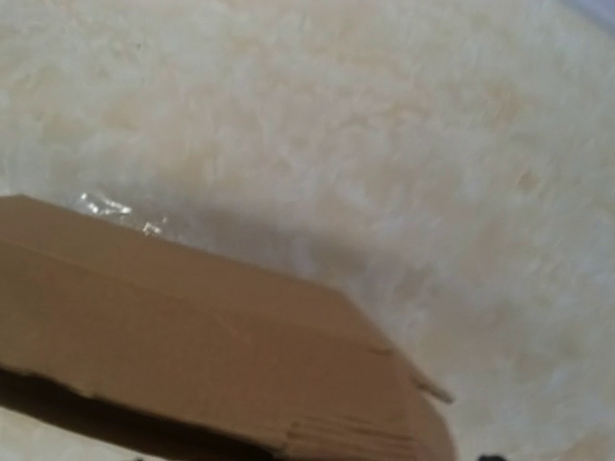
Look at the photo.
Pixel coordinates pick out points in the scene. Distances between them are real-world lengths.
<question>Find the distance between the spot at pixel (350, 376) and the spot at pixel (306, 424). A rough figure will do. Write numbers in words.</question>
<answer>three centimetres</answer>
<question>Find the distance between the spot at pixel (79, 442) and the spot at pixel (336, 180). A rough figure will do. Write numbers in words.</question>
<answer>twenty-two centimetres</answer>
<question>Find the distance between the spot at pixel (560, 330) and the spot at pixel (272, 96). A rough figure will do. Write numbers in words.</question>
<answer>twenty-six centimetres</answer>
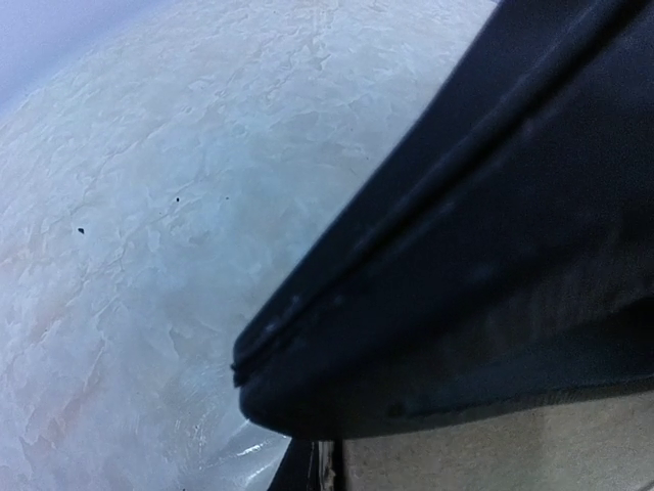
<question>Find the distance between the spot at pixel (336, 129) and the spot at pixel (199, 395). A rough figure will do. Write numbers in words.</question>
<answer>seventeen centimetres</answer>
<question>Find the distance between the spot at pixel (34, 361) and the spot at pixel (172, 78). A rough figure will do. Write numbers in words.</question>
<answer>twenty-four centimetres</answer>
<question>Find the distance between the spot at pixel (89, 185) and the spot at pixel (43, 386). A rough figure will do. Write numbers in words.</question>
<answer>thirteen centimetres</answer>
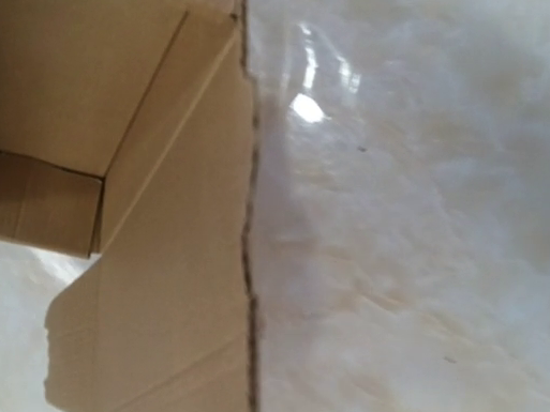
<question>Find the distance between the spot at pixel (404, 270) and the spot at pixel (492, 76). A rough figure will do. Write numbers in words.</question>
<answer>twelve centimetres</answer>
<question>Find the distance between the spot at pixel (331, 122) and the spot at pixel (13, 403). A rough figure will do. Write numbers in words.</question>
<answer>twenty-six centimetres</answer>
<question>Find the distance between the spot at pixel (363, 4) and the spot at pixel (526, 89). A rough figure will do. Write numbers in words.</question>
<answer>ten centimetres</answer>
